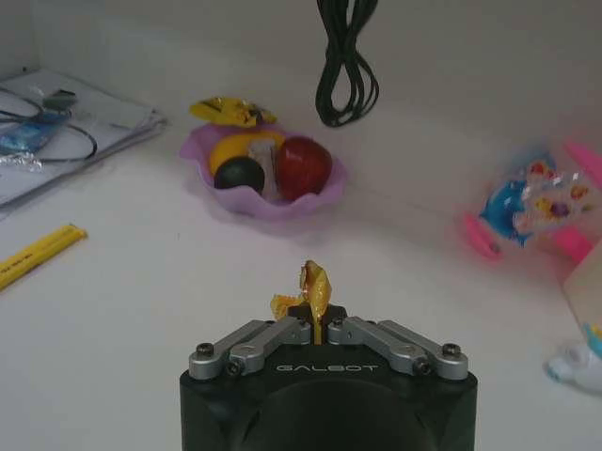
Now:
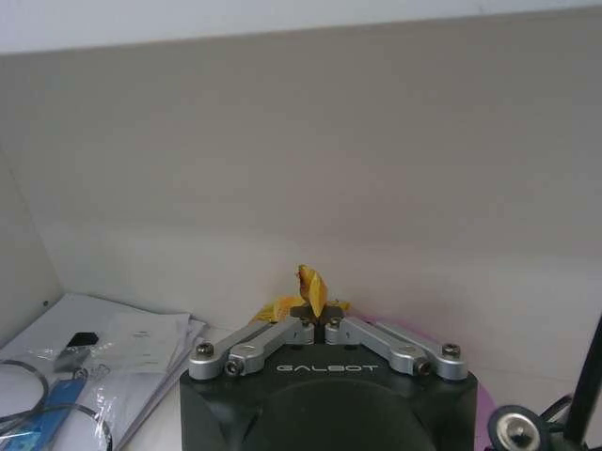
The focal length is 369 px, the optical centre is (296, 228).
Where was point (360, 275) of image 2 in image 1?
[290, 96]
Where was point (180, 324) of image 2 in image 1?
[145, 111]
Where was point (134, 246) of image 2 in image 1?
[120, 36]
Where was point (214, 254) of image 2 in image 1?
[187, 57]
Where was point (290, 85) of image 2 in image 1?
out of view
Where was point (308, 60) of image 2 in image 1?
out of view
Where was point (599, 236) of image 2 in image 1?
[435, 95]
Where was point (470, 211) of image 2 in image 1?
[369, 61]
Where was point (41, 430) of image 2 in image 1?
[40, 130]
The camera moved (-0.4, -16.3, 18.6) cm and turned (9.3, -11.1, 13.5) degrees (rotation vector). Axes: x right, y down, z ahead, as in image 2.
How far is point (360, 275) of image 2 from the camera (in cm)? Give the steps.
Match in image 1: (290, 96)
Lens distortion: small
With the camera's turn undone = (290, 96) rotated by (-9.3, 11.1, -13.5) degrees = (337, 156)
Parallax in y = 156 - 275 = -119 px
Pixels from centre = 156 - 228 = -72 px
Depth = (focal length * move down - pixels from centre * move ahead) / parallax = (369 * (-16.3) - (-72) * 18.6) / (-119) = (-6014.7 - (-1339.2)) / (-119) = -4675.5 / (-119) = 39.3 cm
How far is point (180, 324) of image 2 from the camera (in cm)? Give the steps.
Match in image 1: (145, 111)
Lens distortion: small
With the camera's turn undone = (145, 111) rotated by (-9.3, 11.1, -13.5) degrees = (212, 205)
Parallax in y = 205 - 324 = -119 px
Pixels from centre = 205 - 228 = -23 px
Depth = (focal length * move down - pixels from centre * move ahead) / parallax = (369 * (-16.3) - (-23) * 18.6) / (-119) = (-6014.7 - (-427.8)) / (-119) = -5586.9 / (-119) = 46.9 cm
